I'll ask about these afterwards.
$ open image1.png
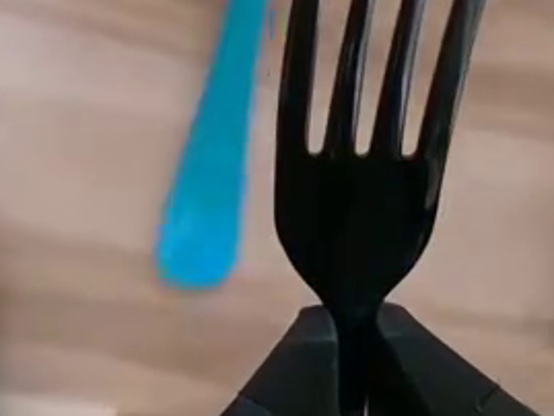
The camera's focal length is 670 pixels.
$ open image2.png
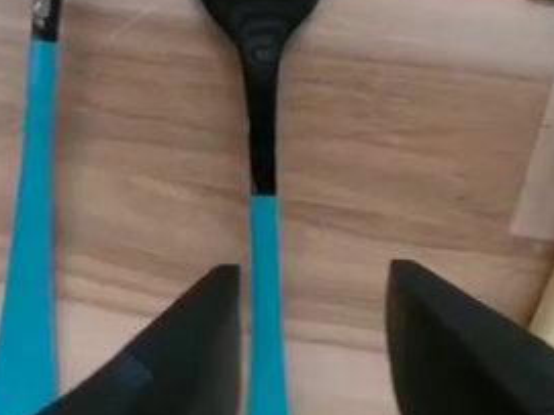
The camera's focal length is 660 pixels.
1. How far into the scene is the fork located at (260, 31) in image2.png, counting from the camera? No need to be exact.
Roughly 120 mm
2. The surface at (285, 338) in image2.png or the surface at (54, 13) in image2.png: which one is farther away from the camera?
The surface at (285, 338) in image2.png
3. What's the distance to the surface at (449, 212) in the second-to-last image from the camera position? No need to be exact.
Roughly 168 mm
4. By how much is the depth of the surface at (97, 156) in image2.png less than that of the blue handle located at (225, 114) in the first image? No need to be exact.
25 mm
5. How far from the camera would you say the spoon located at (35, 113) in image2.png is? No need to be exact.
Roughly 124 mm
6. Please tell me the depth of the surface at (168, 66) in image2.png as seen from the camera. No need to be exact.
Roughly 125 mm
